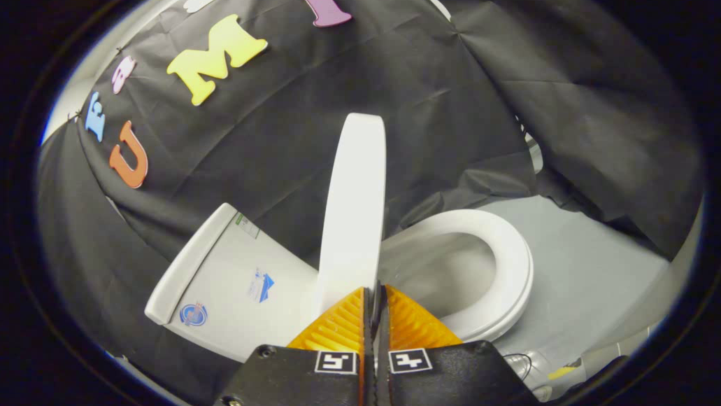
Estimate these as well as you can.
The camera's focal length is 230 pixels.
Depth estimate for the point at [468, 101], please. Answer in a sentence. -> I'd say 83 centimeters.
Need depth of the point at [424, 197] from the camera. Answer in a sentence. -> Its depth is about 114 centimeters.
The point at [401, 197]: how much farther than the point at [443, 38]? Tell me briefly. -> Just about 48 centimeters.
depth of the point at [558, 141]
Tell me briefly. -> Estimated at 56 centimeters.
